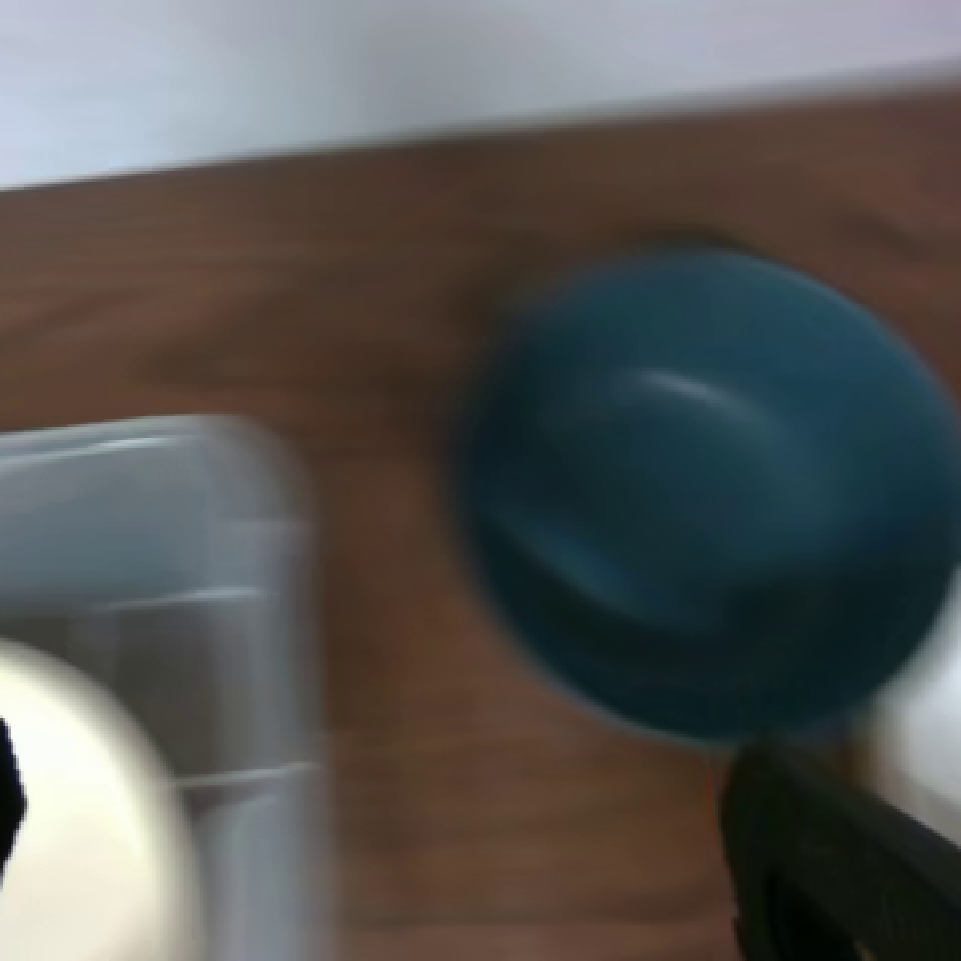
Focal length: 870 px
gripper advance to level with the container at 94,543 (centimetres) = 23.4
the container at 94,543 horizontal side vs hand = left
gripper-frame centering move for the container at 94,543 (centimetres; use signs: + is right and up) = -10.8, -9.8
